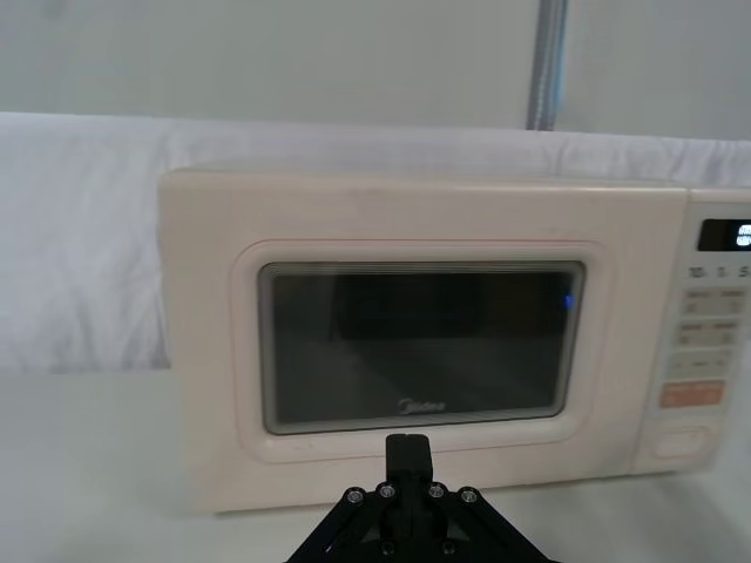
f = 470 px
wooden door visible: no
